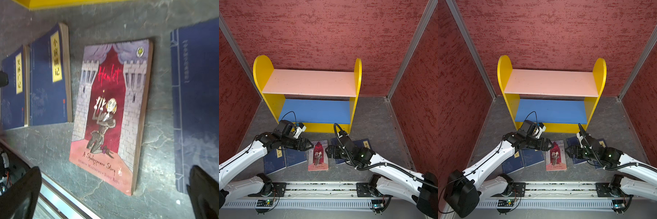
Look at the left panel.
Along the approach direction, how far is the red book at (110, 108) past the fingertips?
14.0 cm
